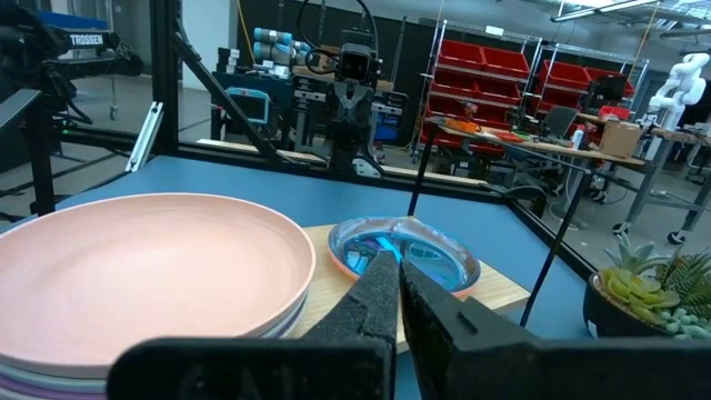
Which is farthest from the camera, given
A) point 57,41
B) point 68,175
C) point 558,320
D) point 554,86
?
point 554,86

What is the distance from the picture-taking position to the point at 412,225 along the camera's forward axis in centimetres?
43.4

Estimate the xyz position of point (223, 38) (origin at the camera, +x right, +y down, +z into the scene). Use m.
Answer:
(-1.358, -1.692, 3.674)

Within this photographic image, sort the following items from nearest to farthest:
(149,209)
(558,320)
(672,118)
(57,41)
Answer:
(149,209) < (558,320) < (57,41) < (672,118)

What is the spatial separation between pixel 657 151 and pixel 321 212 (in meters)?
3.753

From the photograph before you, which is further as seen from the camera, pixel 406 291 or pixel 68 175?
pixel 68 175

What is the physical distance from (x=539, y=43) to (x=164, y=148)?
4467 mm

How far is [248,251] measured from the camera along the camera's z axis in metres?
0.286

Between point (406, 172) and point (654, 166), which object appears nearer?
point (406, 172)

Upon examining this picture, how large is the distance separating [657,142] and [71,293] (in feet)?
13.489

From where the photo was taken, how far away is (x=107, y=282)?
0.242 metres

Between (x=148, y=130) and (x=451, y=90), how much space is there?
3529 millimetres

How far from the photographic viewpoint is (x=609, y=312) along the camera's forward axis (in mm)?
346

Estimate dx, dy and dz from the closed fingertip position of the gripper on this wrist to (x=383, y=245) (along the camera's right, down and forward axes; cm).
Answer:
(2.0, 2.8, 28.7)

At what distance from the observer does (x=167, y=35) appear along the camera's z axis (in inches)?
25.43

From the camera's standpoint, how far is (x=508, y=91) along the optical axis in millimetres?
3844

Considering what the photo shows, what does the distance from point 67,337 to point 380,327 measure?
0.689ft

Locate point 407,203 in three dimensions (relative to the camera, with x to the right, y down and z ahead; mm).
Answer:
(96, 2, 674)

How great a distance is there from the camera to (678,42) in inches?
163.85

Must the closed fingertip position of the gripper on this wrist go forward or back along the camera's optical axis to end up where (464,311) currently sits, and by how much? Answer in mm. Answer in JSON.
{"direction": "back", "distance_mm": 41}

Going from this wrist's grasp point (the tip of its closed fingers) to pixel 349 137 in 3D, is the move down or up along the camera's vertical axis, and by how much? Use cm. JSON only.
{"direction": "up", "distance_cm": 15.3}

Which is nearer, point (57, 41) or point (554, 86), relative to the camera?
point (57, 41)

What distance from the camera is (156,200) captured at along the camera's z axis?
298 mm

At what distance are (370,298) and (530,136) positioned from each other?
3782mm

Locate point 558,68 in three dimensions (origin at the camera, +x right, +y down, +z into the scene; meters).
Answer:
(2.227, -1.482, 3.925)

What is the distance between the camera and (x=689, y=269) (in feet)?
1.101

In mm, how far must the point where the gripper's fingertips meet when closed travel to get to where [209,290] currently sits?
191
